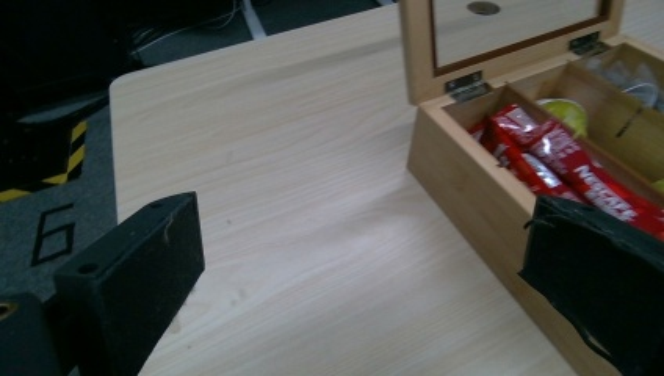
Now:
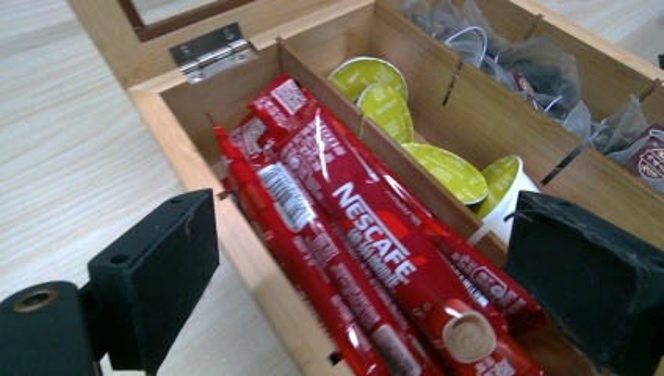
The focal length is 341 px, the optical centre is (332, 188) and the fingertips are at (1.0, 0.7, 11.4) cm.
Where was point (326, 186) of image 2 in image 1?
[569, 166]
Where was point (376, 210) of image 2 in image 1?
[605, 182]
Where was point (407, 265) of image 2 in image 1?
[631, 212]
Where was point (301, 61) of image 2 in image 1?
[525, 98]
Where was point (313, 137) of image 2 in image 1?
[557, 139]
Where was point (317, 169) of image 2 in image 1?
[561, 157]
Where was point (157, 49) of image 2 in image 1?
[439, 82]
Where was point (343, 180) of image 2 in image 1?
[581, 164]
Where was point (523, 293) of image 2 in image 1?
out of view
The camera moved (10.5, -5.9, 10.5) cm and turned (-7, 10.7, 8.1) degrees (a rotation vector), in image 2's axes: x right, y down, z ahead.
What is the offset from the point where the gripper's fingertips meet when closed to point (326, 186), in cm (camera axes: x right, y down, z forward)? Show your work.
Match in image 1: (569, 166)
Lens distortion: small
Without the rotation = (569, 166) rotated by (7, -10.7, -8.1) degrees = (481, 102)
Parallax in x = 481 − 326 = 155 px
Pixels from centre = 481 − 332 = 149 px
Depth = (focal length × move right − pixels from centre × move ahead) / parallax = (341 × 10.5 − 149 × 10.5) / 155 = (3580.5 − 1564.5) / 155 = 2016 / 155 = 13.0 cm
Right of the camera = (x − centre x) × depth / focal length = (326 − 332) × 13.0 / 341 = -0.2 cm
Down from the camera = (y − centre y) × depth / focal length = (186 − 188) × 13.0 / 341 = -0.1 cm
From the fingertips = (right, down, depth) − fingertips = (-0.2, -0.1, 13.0) − (1.0, 0.7, 11.4) = (-1.2, -0.8, 1.6) cm
Between the fingers? no
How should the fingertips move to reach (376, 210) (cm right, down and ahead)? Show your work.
Match in image 1: (605, 182)
Lens distortion: small
Without the rotation = (605, 182) rotated by (7, -10.7, -8.1) degrees = (511, 113)
Parallax in x = 511 − 376 = 135 px
Pixels from centre = 511 − 332 = 179 px
Depth = (focal length × move right − pixels from centre × move ahead) / parallax = (341 × 10.5 − 179 × 10.5) / 135 = (3580.5 − 1879.5) / 135 = 1701 / 135 = 12.6 cm
Right of the camera = (x − centre x) × depth / focal length = (376 − 332) × 12.6 / 341 = 1.6 cm
Down from the camera = (y − centre y) × depth / focal length = (210 − 188) × 12.6 / 341 = 0.8 cm
From the fingertips = (right, down, depth) − fingertips = (1.6, 0.8, 12.6) − (1.0, 0.7, 11.4) = (0.6, 0.1, 1.2) cm
Between the fingers? maybe
